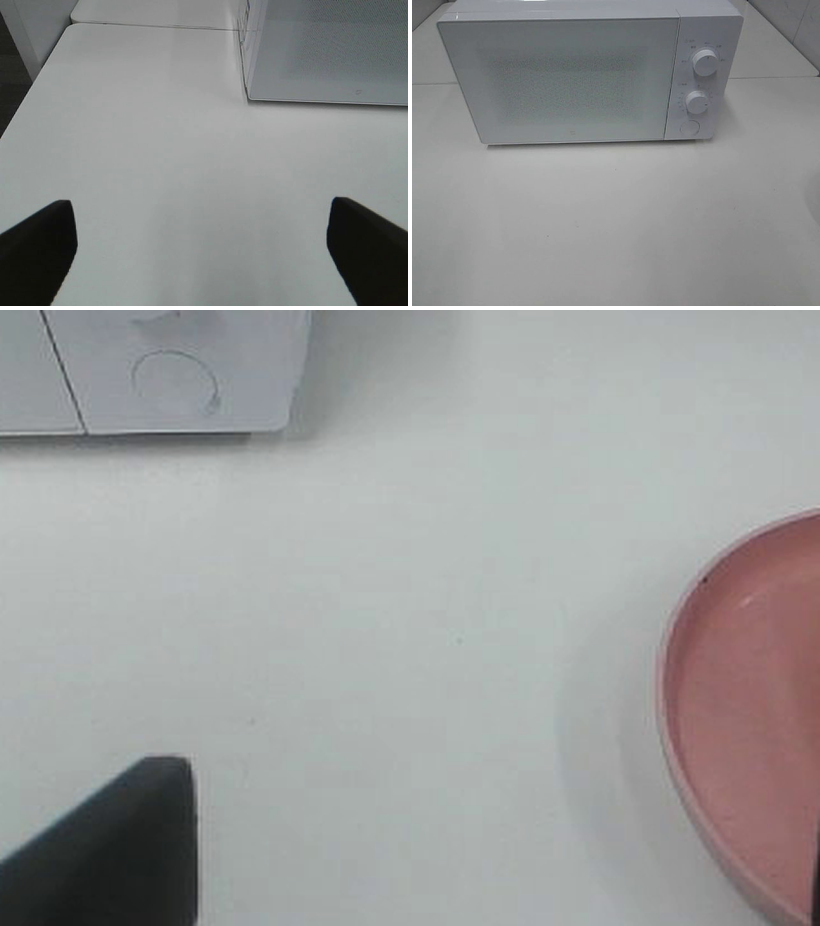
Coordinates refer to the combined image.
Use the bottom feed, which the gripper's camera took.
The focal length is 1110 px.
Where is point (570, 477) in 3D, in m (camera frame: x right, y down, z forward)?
(0.072, -0.063, 0.497)

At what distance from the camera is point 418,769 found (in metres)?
0.41

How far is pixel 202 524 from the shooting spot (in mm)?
504

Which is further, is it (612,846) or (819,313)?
(819,313)

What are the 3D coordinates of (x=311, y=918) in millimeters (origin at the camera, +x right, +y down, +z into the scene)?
(-31, 98, 379)

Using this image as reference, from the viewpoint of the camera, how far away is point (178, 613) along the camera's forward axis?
1.548 feet

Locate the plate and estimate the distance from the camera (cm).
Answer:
(763, 704), 40.6 cm

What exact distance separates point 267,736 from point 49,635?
0.11 metres

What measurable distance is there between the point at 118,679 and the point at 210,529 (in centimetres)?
8.4

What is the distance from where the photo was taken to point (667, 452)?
0.50 meters

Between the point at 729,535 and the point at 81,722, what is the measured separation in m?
0.27

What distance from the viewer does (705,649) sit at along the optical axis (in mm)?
417

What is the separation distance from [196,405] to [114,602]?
96mm

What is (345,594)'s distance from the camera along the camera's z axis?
0.47 meters

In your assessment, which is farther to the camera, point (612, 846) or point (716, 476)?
point (716, 476)

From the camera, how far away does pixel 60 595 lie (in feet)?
1.59

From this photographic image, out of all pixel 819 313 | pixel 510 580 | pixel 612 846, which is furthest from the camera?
pixel 819 313

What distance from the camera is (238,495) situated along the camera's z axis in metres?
0.51
